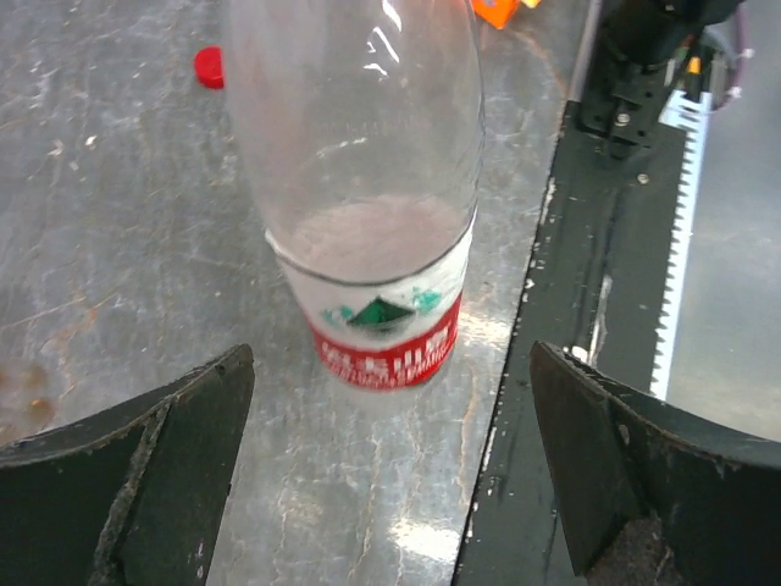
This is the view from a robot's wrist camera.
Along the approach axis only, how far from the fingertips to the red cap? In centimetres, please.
30.1 centimetres
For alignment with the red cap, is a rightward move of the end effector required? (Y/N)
N
